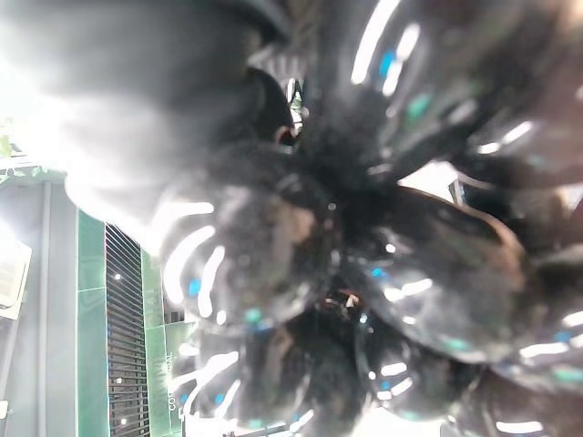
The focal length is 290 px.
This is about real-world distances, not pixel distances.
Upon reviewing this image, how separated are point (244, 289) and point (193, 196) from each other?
1.9 cm

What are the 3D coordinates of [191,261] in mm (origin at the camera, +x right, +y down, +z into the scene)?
(-15, 5, 51)

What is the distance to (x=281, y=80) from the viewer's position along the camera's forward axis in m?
0.09

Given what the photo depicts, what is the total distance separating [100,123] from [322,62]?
38 millimetres

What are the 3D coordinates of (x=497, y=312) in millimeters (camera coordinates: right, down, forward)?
(36, 13, 48)

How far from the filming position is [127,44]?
40 millimetres

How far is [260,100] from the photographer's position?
5.6 cm

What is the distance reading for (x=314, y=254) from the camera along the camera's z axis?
52mm

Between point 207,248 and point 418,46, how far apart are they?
0.05 metres

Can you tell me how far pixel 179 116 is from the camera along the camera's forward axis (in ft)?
0.16

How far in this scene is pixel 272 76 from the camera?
6.5 cm

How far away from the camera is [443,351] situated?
56mm

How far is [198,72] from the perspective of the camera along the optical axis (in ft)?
0.15

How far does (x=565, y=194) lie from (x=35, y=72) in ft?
0.29

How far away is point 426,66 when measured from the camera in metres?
0.04

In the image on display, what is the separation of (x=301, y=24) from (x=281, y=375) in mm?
68

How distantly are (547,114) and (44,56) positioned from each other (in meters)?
0.08

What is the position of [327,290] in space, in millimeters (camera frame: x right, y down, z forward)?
(10, 12, 60)
